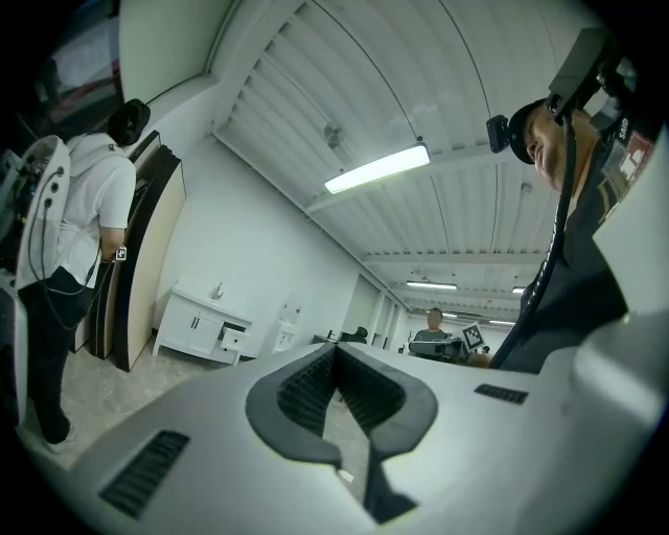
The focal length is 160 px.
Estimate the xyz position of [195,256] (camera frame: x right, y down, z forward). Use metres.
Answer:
(-1.842, -0.153, 1.706)

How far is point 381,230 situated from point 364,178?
1.501 meters

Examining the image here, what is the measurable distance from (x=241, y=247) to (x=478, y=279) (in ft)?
15.980

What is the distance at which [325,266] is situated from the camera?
3365 millimetres

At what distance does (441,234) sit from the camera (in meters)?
2.313

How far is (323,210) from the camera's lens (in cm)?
294.5

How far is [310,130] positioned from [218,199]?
157.0cm

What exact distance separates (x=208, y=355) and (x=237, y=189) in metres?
2.322

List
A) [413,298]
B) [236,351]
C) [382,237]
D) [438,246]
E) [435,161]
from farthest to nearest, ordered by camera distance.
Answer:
[413,298], [382,237], [438,246], [236,351], [435,161]

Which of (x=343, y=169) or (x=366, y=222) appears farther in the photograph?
(x=366, y=222)

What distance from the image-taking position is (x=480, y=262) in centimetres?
216.3

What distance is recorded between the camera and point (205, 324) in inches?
56.07

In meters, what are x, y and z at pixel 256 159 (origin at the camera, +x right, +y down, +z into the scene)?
(-1.198, -1.682, 2.009)

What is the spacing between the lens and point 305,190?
101.42 inches

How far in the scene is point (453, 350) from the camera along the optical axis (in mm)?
318

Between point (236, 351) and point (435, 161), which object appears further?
point (236, 351)

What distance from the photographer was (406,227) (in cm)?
252.3
